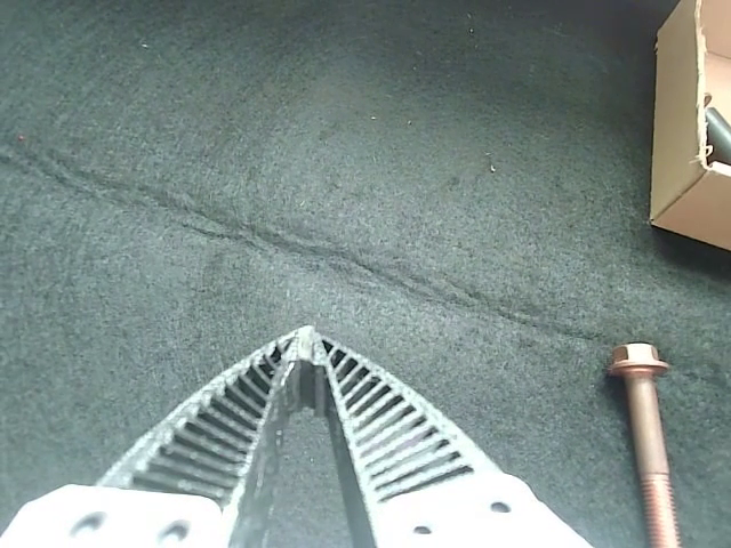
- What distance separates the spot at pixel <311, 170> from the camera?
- 22.4 centimetres
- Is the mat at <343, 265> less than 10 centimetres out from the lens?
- No
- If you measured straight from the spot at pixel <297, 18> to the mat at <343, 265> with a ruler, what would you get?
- 14.7 centimetres
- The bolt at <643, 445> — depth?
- 18.0 centimetres
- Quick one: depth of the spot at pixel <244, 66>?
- 24.8 centimetres
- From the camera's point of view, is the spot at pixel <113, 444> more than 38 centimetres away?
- No
